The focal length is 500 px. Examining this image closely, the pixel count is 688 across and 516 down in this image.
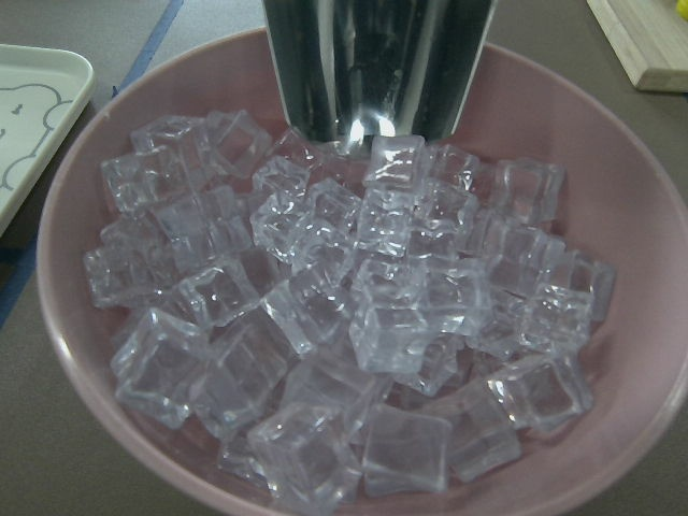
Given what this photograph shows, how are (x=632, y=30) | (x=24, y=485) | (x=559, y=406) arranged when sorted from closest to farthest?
1. (x=559, y=406)
2. (x=24, y=485)
3. (x=632, y=30)

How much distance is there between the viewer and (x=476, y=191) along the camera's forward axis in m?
0.22

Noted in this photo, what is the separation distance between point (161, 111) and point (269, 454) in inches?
5.20

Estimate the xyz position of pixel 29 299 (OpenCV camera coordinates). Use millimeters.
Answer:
(-149, 18, 236)

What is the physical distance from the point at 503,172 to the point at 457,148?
0.02 meters

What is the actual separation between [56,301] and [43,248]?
19mm

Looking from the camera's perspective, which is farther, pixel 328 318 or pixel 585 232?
pixel 585 232

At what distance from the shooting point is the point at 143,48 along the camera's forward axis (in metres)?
0.36

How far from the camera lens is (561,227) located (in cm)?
21.6

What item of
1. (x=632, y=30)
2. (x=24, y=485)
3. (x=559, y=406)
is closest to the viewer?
(x=559, y=406)

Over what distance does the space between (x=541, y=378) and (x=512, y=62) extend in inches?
5.14

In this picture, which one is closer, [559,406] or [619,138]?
[559,406]

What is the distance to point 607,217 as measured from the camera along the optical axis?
0.646 feet

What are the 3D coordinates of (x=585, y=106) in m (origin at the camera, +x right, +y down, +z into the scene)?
(0.095, -0.061, 0.197)

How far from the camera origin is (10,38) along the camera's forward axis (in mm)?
359

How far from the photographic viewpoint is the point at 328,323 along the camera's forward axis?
0.17 m

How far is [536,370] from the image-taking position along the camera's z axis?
0.546 feet

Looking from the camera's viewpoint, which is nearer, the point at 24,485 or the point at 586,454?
the point at 586,454

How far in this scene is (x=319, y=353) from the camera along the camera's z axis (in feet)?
0.55

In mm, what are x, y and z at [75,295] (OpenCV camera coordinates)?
(-76, 10, 140)

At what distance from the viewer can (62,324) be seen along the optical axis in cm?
12.7

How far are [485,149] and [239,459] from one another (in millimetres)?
170

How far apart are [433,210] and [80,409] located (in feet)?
0.55
